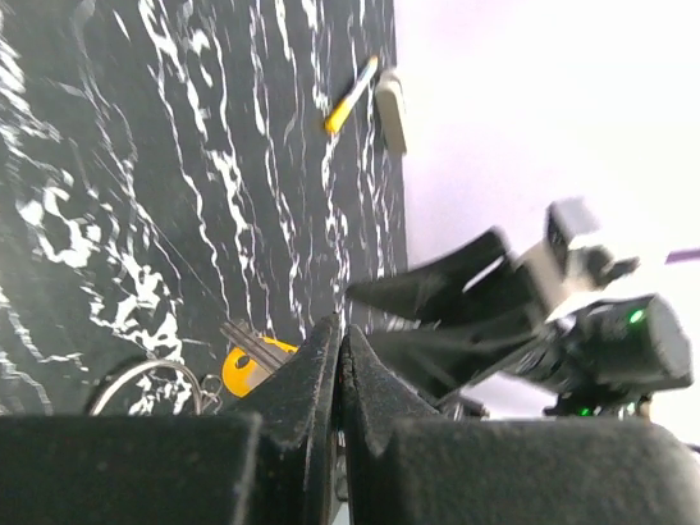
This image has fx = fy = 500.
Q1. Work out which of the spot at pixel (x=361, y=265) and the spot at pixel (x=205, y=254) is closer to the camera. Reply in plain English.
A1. Of the spot at pixel (x=361, y=265) and the spot at pixel (x=205, y=254), the one in front from the camera's view is the spot at pixel (x=205, y=254).

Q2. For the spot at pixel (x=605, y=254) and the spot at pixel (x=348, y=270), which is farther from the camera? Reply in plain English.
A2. Between the spot at pixel (x=605, y=254) and the spot at pixel (x=348, y=270), the greater distance from the camera belongs to the spot at pixel (x=348, y=270).

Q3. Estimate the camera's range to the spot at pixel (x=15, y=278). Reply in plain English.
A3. The spot at pixel (x=15, y=278) sits 21.6 centimeters from the camera.

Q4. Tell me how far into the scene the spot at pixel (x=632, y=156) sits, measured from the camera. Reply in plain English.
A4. The spot at pixel (x=632, y=156) sits 64.2 centimeters from the camera.

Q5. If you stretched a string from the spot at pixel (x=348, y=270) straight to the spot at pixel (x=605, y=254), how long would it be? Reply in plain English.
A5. The real-world distance between the spot at pixel (x=348, y=270) and the spot at pixel (x=605, y=254) is approximately 30.9 centimeters.

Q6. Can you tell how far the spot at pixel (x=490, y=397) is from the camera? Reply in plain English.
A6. The distance between the lens and the spot at pixel (x=490, y=397) is 90.4 centimeters.

